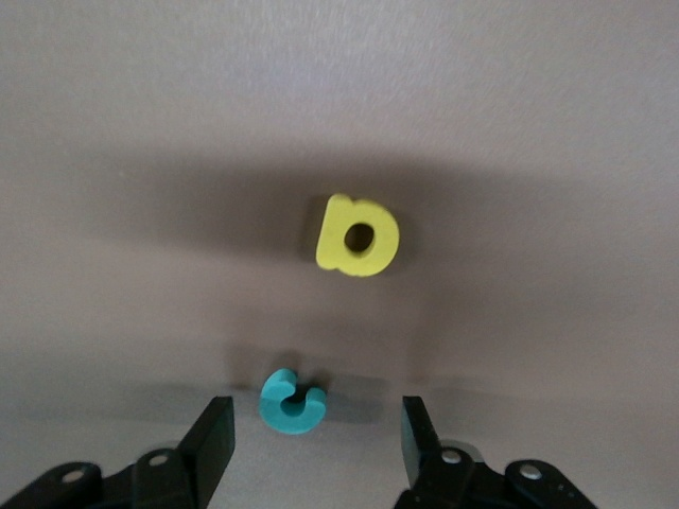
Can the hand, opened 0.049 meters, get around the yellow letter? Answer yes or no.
Yes
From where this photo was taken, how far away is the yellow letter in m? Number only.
0.130
